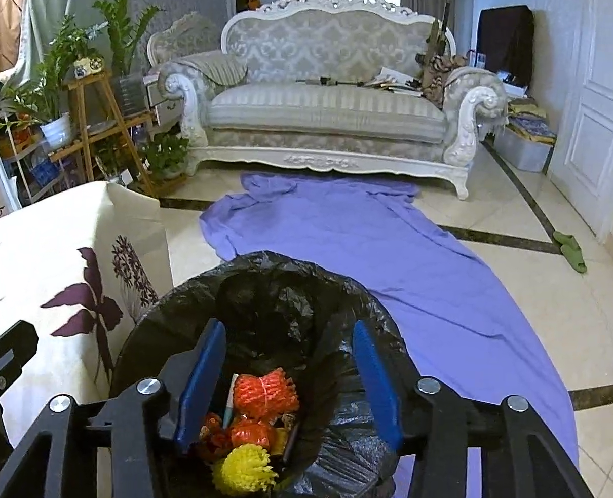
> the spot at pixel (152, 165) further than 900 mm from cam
yes
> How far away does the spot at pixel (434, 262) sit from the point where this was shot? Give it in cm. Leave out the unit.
116.0
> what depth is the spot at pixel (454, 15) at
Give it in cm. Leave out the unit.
352.2
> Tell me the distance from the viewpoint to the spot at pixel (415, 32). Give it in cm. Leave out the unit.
161.6
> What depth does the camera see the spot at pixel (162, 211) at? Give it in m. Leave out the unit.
1.474
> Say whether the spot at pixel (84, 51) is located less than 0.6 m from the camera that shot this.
no
